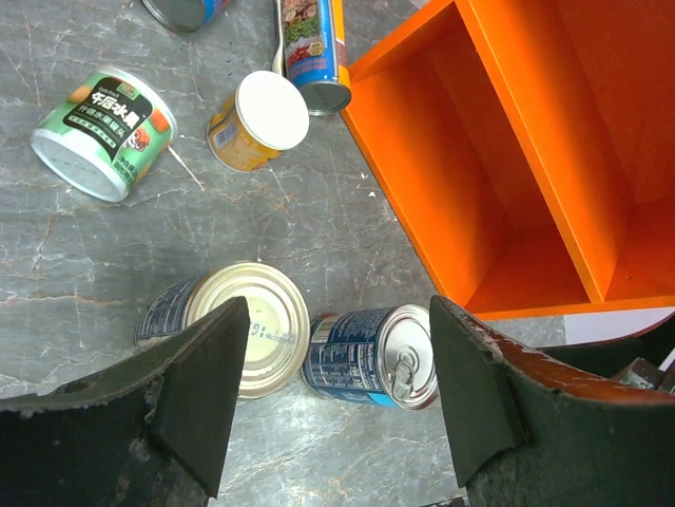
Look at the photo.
End to end, the yellow white-lidded can near x=261, y=121 spans about 9 cm.
The estimated width of the yellow white-lidded can near x=261, y=121 is 6 cm.
As for the blue-labelled tin near x=314, y=50 and the yellow white-lidded can near x=261, y=121, the farther away is the blue-labelled tin.
